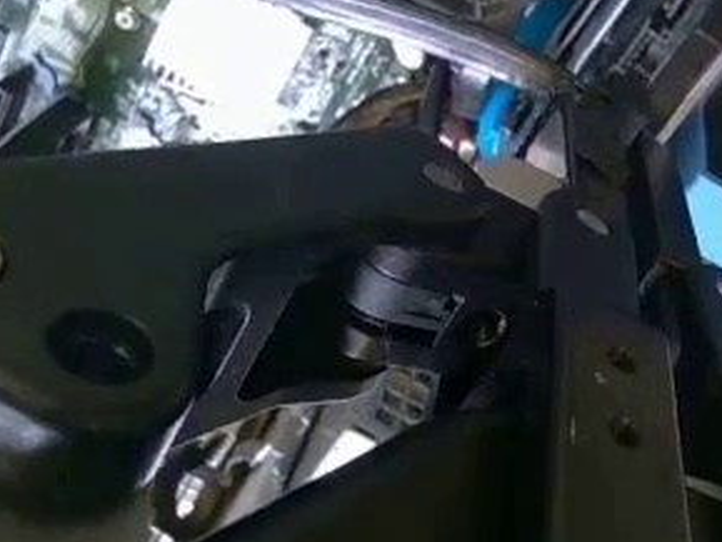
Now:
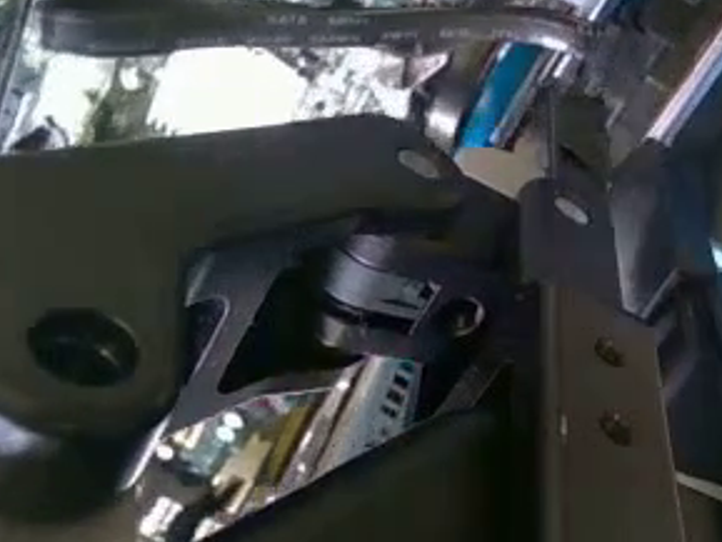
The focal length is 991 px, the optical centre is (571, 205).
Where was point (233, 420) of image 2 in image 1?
hidden
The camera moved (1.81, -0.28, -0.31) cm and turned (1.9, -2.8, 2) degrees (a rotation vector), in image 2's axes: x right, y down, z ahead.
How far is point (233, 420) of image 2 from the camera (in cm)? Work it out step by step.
Same point in image 1: hidden, so can't triangulate
Estimated depth: about 41.0 cm
